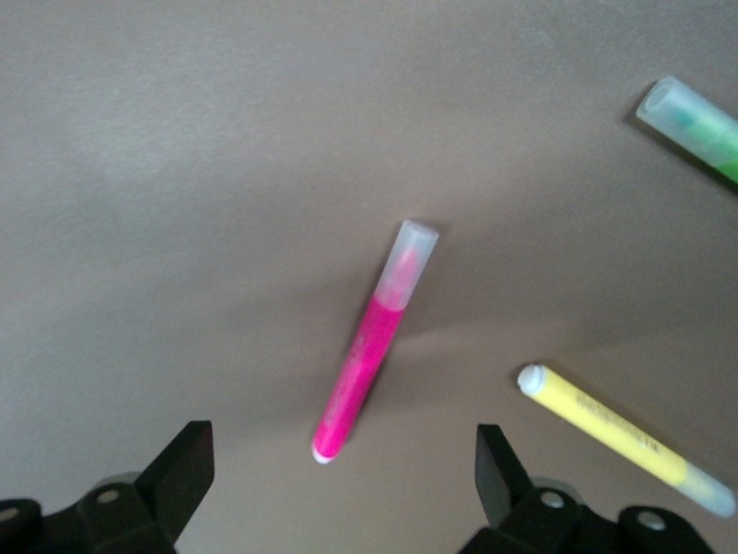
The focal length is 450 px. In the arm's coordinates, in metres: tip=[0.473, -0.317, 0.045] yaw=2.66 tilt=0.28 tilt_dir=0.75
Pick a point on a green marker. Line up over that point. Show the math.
Green marker: at (672, 109)
Going straight down, the gripper lands at: (360, 373)
Error right in the image ≈ 0.114 m
Error up in the image ≈ 0.116 m
Image right, in the arm's axes = (cos(yaw), sin(yaw)) = (cos(2.66), sin(2.66)) = (-0.886, 0.463)
Image up, in the arm's axes = (-sin(yaw), cos(yaw)) = (-0.463, -0.886)
Move = error right × image right + error up × image up = 0.114 × (-0.886, 0.463) + 0.116 × (-0.463, -0.886) = (-0.155, -0.050) m
Goal = tip + move = (0.473, -0.317) + (-0.155, -0.050) = (0.318, -0.367) m
Length of the move = √((-0.155)² + (-0.050)²) = 0.163 m
Lined up before moving (within 0.02 m)? 0.163 ≥ 0.02, so no
